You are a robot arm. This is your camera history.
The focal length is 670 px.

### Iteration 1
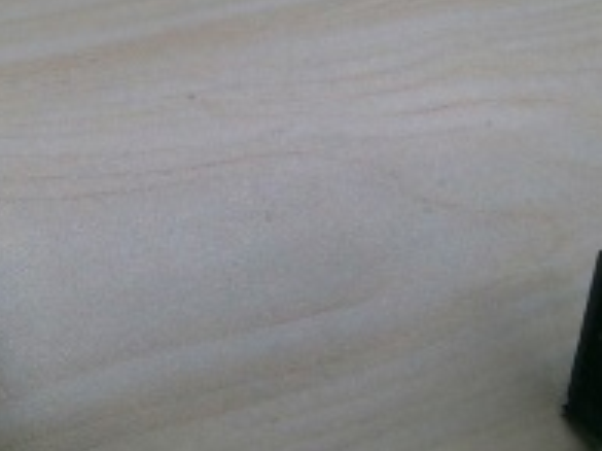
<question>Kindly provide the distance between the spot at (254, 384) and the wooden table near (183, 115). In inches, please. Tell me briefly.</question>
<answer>Close to 2.0 inches.</answer>

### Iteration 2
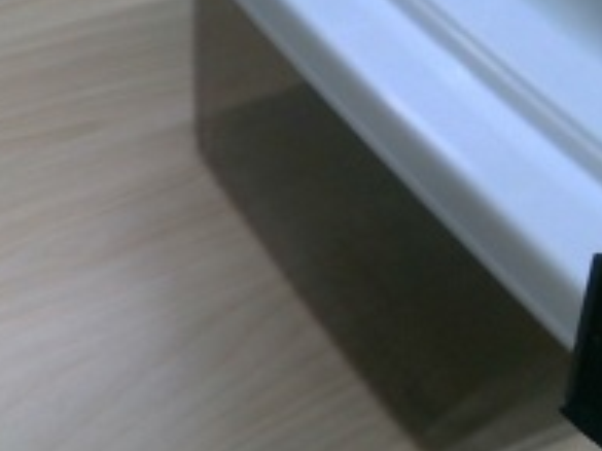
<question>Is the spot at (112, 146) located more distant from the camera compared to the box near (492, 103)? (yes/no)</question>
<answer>Yes</answer>
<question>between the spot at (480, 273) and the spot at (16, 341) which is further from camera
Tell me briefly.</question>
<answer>The spot at (480, 273).</answer>
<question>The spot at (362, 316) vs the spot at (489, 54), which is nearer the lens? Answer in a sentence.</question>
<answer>The spot at (489, 54) is in front.</answer>

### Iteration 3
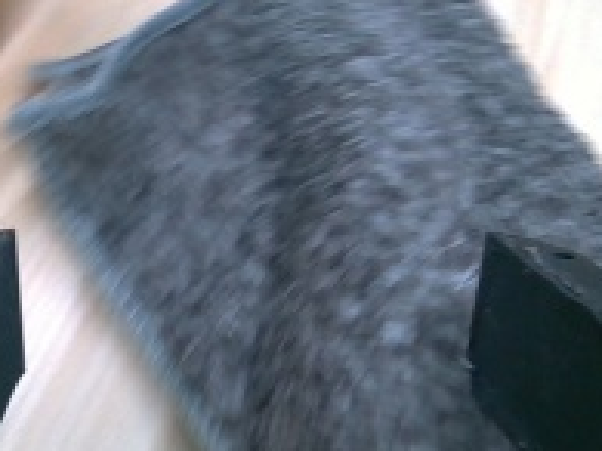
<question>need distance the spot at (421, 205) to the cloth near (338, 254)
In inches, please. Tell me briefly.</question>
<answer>Around 1.0 inches, point to point.</answer>
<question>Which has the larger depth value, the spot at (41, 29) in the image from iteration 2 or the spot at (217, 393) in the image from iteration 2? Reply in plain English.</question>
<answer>Looks like the spot at (41, 29) in the image from iteration 2.</answer>
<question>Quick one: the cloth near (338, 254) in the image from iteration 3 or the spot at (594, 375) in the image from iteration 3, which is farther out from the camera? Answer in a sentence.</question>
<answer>It's the cloth near (338, 254) in the image from iteration 3.</answer>

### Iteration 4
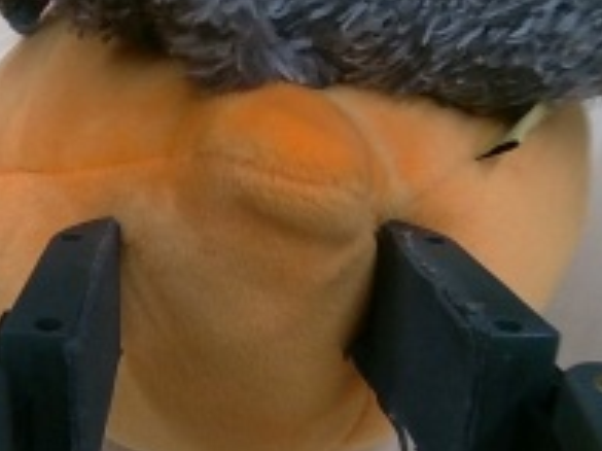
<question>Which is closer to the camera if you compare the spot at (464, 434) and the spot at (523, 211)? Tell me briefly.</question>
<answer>the spot at (464, 434)</answer>
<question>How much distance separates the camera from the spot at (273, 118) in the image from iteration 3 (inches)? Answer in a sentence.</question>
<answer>I'd estimate 6.9 inches.</answer>
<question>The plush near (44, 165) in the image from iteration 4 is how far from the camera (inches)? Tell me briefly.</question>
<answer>Roughly 4.0 inches from the viewpoint.</answer>
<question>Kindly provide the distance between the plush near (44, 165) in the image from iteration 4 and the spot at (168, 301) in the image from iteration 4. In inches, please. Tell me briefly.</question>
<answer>Best guess: 1.2 inches.</answer>
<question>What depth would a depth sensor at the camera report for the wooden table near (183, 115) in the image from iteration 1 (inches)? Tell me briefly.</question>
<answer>Estimated at 4.7 inches.</answer>
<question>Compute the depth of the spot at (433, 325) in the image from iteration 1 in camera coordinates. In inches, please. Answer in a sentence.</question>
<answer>The camera is 4.2 inches from the spot at (433, 325) in the image from iteration 1.</answer>
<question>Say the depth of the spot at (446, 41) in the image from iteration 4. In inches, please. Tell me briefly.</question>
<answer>Depth: 4.4 inches.</answer>
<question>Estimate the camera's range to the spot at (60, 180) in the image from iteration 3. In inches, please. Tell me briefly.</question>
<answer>Roughly 6.4 inches from the viewpoint.</answer>
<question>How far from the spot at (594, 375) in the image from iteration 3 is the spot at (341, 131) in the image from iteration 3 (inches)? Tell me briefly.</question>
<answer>Roughly 4.0 inches.</answer>
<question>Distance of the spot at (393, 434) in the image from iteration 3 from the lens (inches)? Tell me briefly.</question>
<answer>Estimated at 5.3 inches.</answer>
